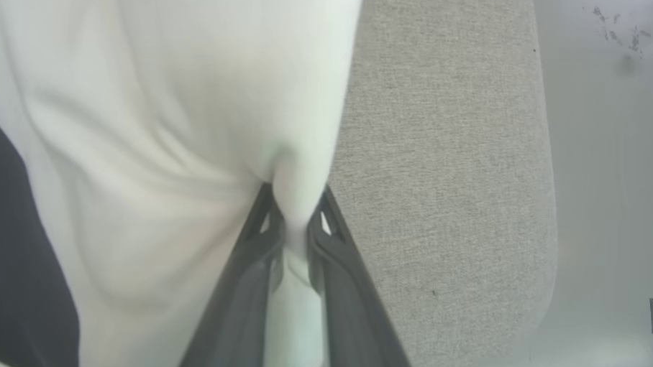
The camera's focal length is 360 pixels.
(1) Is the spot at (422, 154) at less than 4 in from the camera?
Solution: no
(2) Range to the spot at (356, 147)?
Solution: 8.5 in
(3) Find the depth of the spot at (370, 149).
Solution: 8.6 in
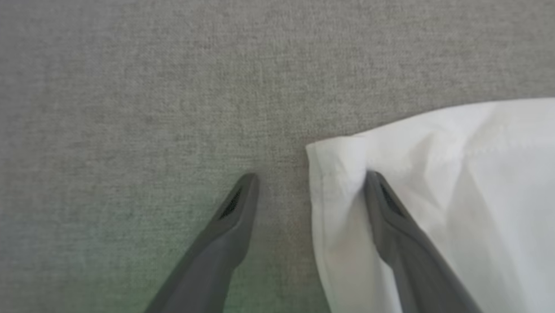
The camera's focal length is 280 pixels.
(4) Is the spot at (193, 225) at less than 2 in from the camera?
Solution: no
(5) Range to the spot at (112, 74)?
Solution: 5.1 in
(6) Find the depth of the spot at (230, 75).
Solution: 5.0 in
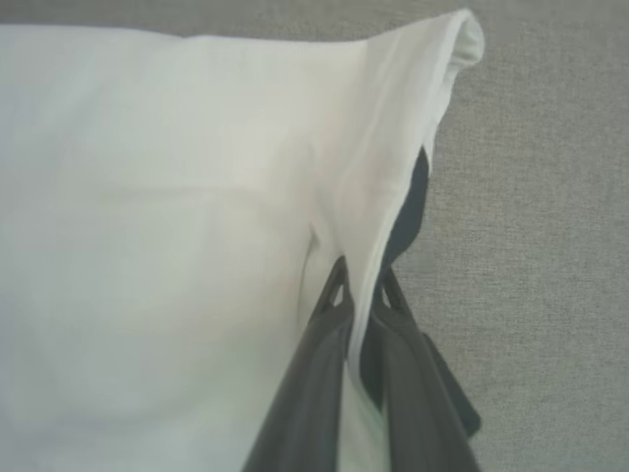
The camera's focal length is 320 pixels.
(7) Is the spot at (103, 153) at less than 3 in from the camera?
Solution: no
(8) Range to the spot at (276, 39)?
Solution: 6.1 in
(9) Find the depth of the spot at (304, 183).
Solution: 5.8 in
